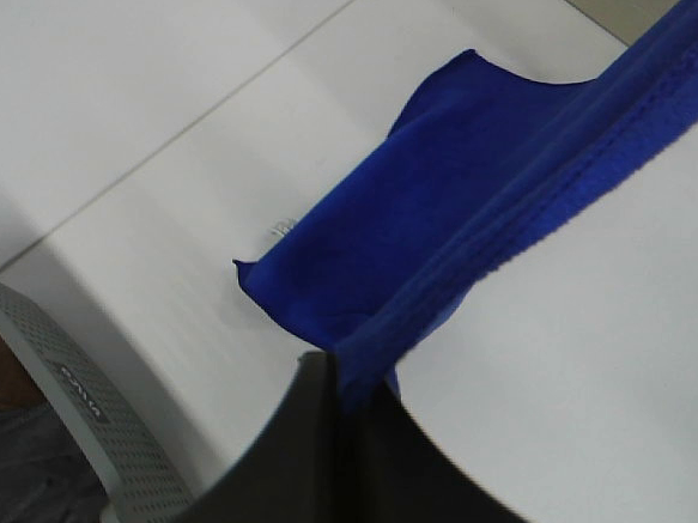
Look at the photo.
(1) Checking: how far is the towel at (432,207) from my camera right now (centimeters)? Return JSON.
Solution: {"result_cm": 55.5}
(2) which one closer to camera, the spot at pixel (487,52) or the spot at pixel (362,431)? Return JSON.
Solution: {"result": "spot at pixel (362,431)"}
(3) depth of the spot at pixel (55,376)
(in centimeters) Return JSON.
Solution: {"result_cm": 36.9}
